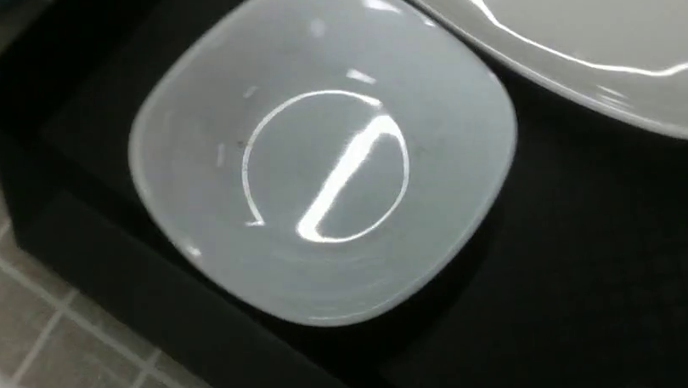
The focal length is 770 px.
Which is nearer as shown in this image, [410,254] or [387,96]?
[410,254]

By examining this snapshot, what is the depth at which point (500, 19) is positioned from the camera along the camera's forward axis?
0.334m

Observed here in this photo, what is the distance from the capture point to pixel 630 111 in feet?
1.028

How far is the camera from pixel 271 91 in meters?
0.320

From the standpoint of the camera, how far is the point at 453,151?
298 millimetres

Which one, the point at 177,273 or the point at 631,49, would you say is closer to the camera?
the point at 177,273

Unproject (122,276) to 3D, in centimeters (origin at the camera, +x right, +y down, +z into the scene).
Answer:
(-8.1, 3.0, 28.4)

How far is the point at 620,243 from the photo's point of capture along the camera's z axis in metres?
0.298

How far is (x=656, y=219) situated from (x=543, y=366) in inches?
3.03

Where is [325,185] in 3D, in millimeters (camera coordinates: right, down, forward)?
(-7, -3, 303)

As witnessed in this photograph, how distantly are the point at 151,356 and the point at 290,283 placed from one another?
0.059 m

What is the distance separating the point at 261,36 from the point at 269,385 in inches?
5.58

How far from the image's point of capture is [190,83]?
0.314m

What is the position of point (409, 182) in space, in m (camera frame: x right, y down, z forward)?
(0.026, -0.005, 0.303)

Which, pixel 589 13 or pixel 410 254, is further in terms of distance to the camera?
pixel 589 13

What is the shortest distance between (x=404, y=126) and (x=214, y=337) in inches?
4.44

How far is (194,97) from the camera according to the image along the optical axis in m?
0.313

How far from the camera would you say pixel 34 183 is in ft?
0.993

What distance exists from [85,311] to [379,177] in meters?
0.122

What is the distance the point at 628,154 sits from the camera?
0.312 m

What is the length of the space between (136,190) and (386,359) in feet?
0.360
